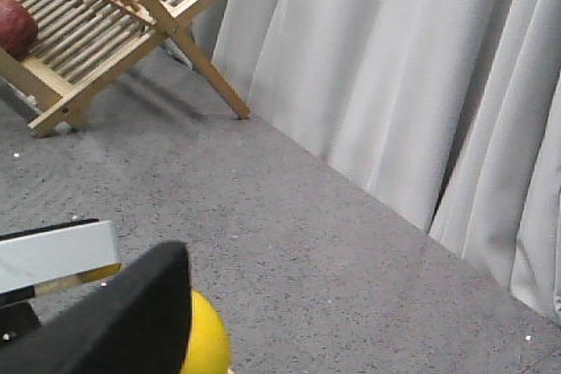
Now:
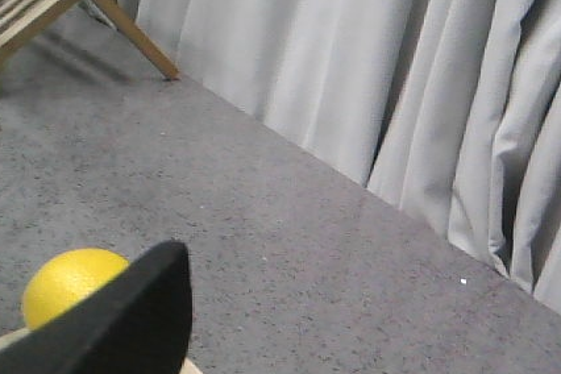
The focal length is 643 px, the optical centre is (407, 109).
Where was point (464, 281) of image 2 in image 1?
[528, 337]
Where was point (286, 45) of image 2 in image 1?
[353, 88]
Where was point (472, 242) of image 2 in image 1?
[536, 297]
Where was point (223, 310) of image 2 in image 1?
[289, 352]
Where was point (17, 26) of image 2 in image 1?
[105, 65]
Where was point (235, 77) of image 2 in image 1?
[302, 117]
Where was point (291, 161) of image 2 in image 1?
[355, 203]
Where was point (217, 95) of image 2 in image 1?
[285, 134]
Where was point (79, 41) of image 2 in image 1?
[158, 79]
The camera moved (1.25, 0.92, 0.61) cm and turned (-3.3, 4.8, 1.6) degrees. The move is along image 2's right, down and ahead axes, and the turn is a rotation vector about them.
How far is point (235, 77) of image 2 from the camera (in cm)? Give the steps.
Same point in image 1: (302, 117)
Lens distortion: small
Corrected for the turn = (302, 117) rotated by (3.3, -4.8, -1.6) degrees = (245, 83)
Disparity in x = 245 - 235 = 10 px
Pixels from centre = 245 - 407 = -162 px
Depth = (focal length * move right - pixels from centre * move ahead) / disparity = (643 * 1.25 - (-162) * 0.61) / 10 = (803.75 - (-98.82)) / 10 = 902.57 / 10 = 90.3 cm
